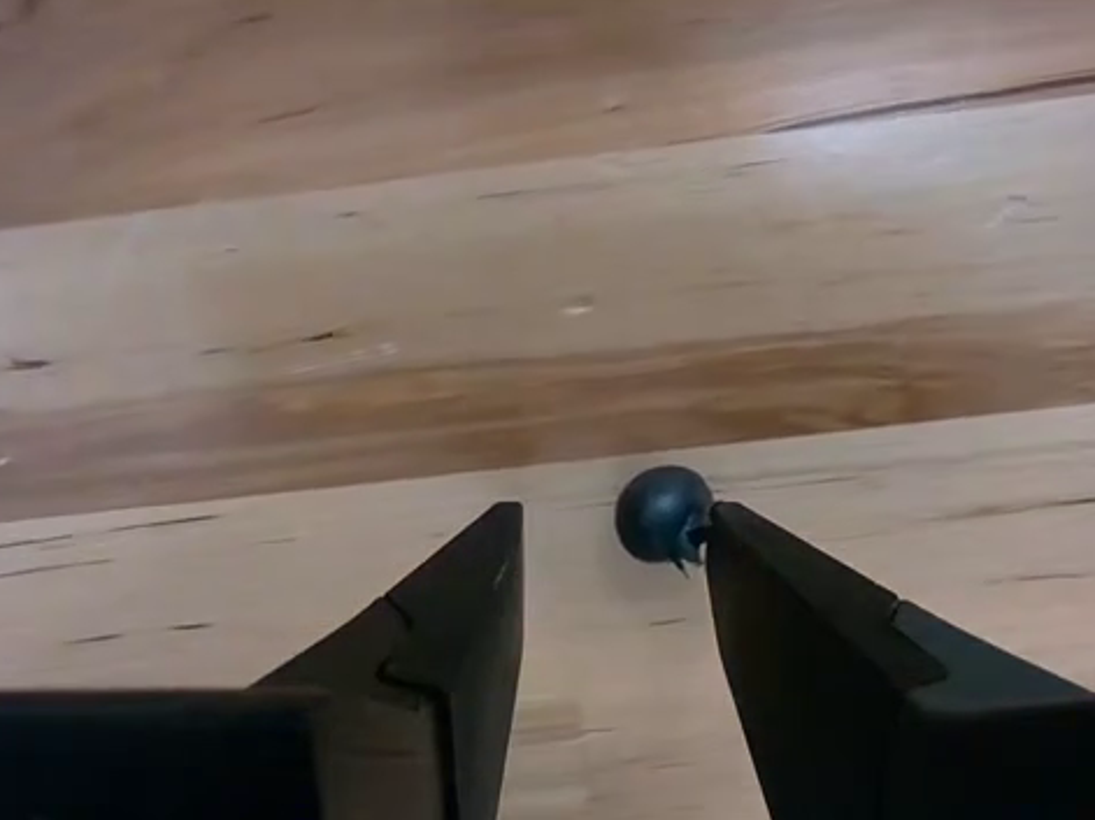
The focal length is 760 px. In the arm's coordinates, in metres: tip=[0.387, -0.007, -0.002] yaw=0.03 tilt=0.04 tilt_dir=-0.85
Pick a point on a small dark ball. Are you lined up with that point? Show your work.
Small dark ball: at (661, 514)
Where the gripper would land: (625, 519)
Error right in the image: about 0.005 m
Error up in the image: about 0.001 m
Image right, in the arm's axes = (cos(yaw), sin(yaw)) = (cos(0.03), sin(0.03)) = (1.000, 0.030)
Image up, in the arm's axes = (-sin(yaw), cos(yaw)) = (-0.030, 1.000)
Move = error right * image right + error up * image up = 0.005 * (1.000, 0.030) + 0.001 * (-0.030, 1.000) = (0.005, 0.001) m
Goal = tip + move = (0.387, -0.007) + (0.005, 0.001) = (0.392, -0.006) m
Distance to move = sqrt(0.005^2 + 0.001^2) = 0.005 m
Lined up (within 0.02 m)? 0.005 < 0.02, so yes
